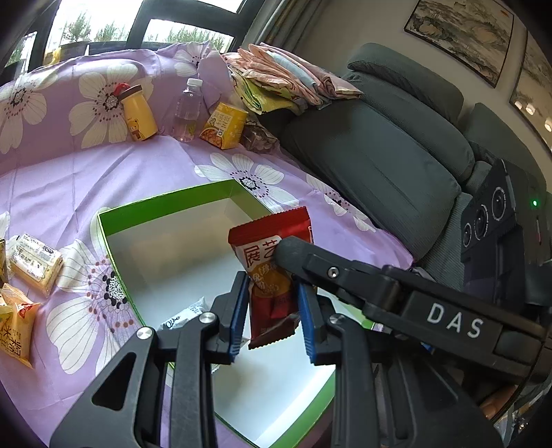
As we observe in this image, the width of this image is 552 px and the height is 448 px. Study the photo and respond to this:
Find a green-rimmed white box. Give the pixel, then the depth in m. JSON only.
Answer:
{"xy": [165, 203], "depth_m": 0.230}

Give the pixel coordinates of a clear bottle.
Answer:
(188, 110)

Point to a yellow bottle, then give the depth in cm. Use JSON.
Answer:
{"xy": [137, 114], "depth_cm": 36.2}

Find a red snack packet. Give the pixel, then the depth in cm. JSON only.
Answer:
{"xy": [272, 241], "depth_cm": 11.5}

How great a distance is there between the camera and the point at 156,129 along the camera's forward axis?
422mm

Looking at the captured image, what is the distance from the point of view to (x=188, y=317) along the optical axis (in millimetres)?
160

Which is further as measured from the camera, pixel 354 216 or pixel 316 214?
pixel 354 216

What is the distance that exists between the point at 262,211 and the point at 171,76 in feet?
1.513

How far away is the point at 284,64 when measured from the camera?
56.4 centimetres

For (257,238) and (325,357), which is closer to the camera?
(325,357)

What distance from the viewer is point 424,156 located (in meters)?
0.572

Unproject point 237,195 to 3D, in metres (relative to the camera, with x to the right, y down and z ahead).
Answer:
(-0.058, -0.045, 0.307)

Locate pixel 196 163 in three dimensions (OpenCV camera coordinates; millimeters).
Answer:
(-170, -132, 415)

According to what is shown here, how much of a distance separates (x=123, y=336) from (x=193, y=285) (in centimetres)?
10.6

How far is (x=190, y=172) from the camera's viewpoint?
382 millimetres

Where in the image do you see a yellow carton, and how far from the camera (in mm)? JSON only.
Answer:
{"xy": [224, 125], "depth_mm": 487}

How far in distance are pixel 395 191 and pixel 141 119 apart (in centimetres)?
72.0

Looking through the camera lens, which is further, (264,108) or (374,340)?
(264,108)

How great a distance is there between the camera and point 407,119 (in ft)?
2.032

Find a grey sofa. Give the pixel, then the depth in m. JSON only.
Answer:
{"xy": [379, 155], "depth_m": 0.599}

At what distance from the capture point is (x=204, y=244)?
282 mm

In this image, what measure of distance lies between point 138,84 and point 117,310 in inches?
18.64

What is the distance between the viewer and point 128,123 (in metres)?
0.366
